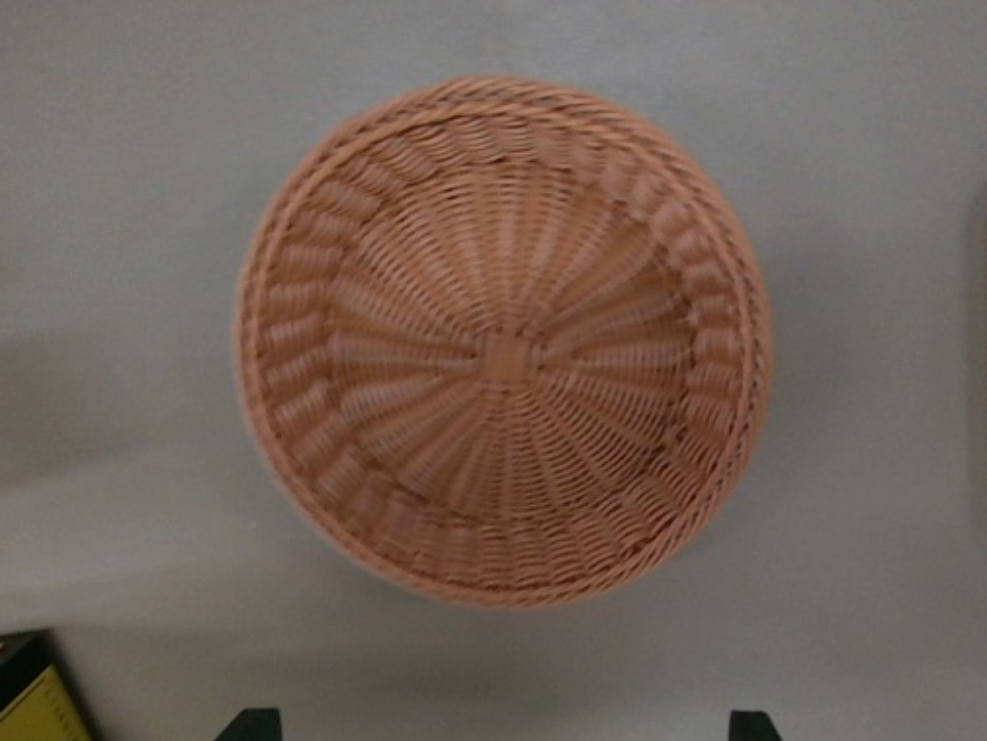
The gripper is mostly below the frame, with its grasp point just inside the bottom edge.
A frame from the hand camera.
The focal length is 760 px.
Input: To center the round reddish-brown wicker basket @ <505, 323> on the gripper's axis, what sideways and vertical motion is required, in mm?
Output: 24 to the left / 95 up
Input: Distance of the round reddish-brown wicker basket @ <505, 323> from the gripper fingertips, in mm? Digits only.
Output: 323
